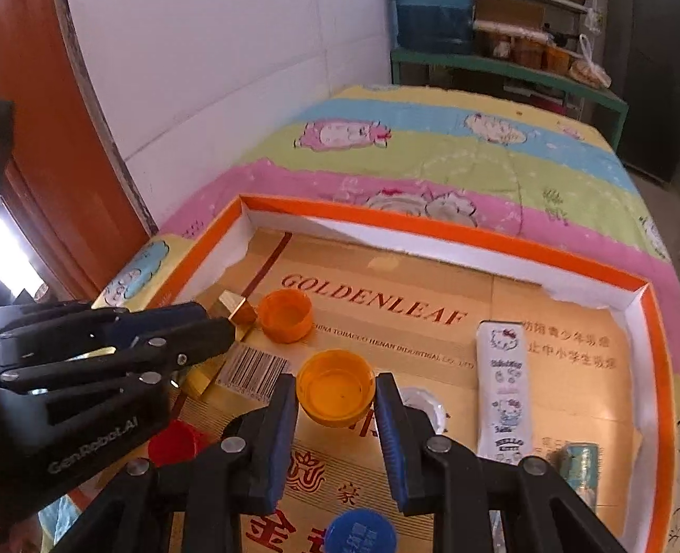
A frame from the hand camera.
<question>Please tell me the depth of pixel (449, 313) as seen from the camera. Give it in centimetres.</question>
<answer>17.6 centimetres.</answer>
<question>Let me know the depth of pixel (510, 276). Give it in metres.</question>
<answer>0.188 metres.</answer>
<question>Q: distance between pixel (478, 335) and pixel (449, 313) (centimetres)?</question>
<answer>2.7 centimetres.</answer>
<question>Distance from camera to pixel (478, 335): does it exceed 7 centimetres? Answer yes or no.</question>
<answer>Yes.</answer>
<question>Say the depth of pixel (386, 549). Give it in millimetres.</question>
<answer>90 millimetres.</answer>
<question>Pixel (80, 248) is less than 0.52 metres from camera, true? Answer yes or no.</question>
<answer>Yes.</answer>
